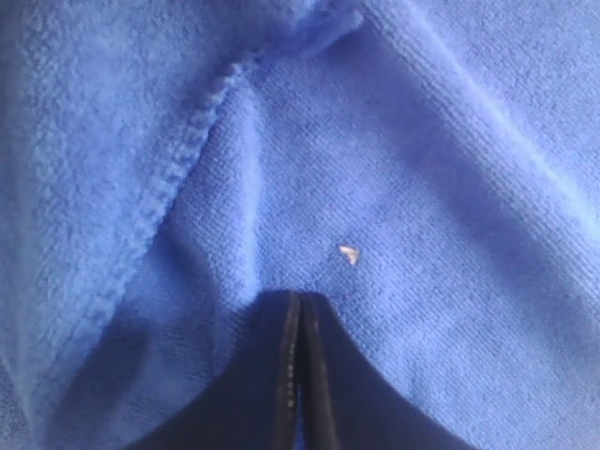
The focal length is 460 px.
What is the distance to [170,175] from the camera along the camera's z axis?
102 mm

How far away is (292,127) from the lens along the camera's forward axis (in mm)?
111

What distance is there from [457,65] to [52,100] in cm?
9.0

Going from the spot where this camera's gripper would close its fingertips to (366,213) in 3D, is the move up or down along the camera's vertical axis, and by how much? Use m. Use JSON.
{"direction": "up", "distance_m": 0.030}

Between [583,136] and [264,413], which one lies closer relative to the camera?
[264,413]

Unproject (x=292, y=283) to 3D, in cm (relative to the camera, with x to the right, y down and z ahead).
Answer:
(-0.2, 1.9, 11.6)

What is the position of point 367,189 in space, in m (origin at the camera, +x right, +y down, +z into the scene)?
(0.017, -0.004, 0.117)

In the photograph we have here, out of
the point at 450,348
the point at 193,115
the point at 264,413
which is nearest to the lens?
the point at 264,413

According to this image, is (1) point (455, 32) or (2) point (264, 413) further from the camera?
(1) point (455, 32)

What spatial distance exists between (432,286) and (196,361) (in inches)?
2.47

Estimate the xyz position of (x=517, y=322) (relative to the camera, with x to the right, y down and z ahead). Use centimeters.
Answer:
(5.9, 3.1, 12.7)

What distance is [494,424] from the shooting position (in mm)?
130

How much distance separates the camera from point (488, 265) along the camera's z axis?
0.12m

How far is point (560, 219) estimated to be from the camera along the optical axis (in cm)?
11.8

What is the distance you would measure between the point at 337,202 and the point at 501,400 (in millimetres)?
73

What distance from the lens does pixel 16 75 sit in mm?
90

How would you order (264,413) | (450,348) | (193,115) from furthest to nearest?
(450,348) > (193,115) > (264,413)

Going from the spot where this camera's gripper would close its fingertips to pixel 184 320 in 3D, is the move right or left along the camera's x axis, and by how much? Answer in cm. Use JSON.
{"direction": "left", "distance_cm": 2.7}

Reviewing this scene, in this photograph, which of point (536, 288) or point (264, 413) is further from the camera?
point (536, 288)

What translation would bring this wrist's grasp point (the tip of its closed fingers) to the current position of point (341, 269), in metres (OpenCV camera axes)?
(0.011, -0.016, -0.003)

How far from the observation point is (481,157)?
11.4 cm

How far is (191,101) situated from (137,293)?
46 millimetres

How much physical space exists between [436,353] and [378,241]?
3.5 cm

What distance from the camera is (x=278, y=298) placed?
0.11 m

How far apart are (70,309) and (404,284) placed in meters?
0.08

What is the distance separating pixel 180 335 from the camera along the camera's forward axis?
0.11 metres

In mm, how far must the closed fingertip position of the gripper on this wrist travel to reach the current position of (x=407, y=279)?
32
